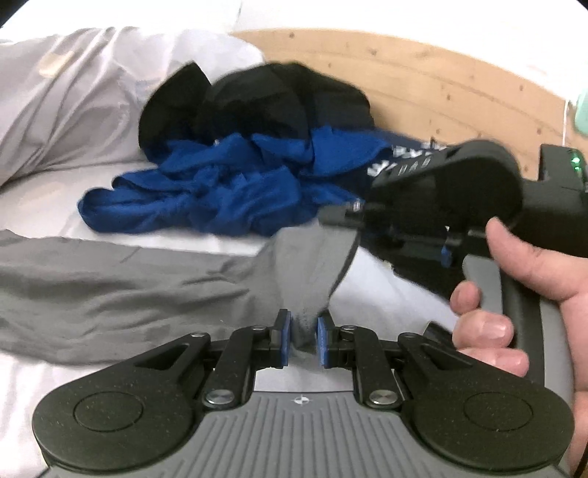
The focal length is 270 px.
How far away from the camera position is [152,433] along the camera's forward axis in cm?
4.1

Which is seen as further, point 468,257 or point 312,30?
point 312,30

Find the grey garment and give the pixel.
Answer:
(110,287)

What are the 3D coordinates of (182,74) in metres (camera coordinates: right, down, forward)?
(-0.225, -0.325, 0.391)

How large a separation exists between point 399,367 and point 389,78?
27.92 inches

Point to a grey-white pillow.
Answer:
(74,99)

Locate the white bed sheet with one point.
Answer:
(46,211)

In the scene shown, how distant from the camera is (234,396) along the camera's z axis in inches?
2.38

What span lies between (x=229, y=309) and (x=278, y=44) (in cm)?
96.3

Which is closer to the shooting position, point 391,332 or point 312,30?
point 391,332

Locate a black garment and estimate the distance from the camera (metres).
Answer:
[257, 99], 0.412 metres

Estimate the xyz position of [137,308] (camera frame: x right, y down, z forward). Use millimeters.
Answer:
(-127, 43, 178)

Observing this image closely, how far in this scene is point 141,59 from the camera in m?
0.39

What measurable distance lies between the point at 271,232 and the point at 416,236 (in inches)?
7.37

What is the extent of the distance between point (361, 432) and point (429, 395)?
2.0 cm

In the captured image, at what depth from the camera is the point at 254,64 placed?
1.768ft

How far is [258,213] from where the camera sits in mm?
298

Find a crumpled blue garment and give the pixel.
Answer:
(206,194)

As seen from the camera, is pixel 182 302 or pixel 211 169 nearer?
pixel 182 302

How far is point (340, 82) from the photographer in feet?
1.77

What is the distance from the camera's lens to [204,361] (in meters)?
0.08

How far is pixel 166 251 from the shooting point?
0.795ft
